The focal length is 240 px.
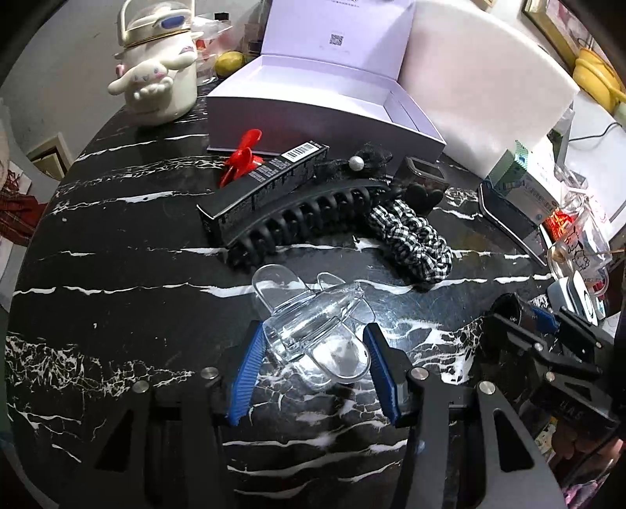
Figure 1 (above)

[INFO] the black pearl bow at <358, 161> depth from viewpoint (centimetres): 16.6
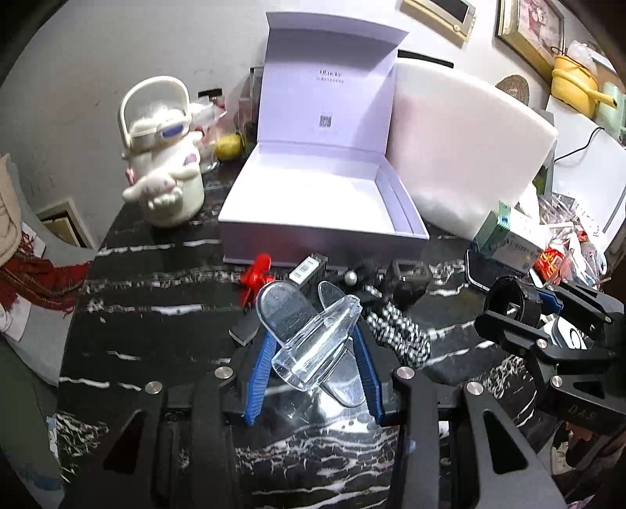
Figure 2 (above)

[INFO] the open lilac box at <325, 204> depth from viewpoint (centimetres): 35.0
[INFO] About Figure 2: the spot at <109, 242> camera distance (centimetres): 26.1
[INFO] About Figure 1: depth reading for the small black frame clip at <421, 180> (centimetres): 16.9
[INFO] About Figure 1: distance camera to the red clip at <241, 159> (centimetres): 15.9
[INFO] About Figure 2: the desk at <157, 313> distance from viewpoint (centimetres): 20.6
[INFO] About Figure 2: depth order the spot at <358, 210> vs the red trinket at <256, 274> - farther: spot at <358, 210>
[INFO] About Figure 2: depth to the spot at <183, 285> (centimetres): 23.4
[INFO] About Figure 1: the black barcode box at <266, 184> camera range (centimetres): 15.2
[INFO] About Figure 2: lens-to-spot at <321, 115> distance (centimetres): 34.4
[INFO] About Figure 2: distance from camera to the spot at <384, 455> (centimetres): 14.3
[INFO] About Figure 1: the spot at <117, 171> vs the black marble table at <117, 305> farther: spot at <117, 171>
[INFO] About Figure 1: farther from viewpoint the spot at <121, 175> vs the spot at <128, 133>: spot at <128, 133>
